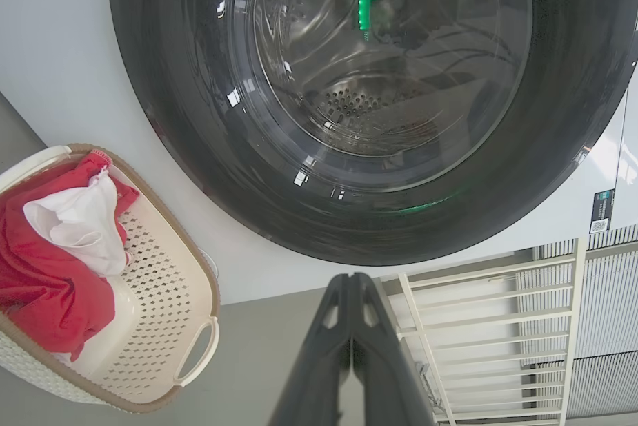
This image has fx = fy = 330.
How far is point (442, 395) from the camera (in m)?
2.139
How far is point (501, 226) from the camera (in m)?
0.410
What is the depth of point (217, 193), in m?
0.420
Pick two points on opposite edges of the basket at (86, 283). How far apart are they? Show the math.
Actual span ≈ 25.3 cm
Opposite edges: (4, 367), (164, 206)
Span in pixels = √((164 - 4)² + (367 - 206)²) = 227 px
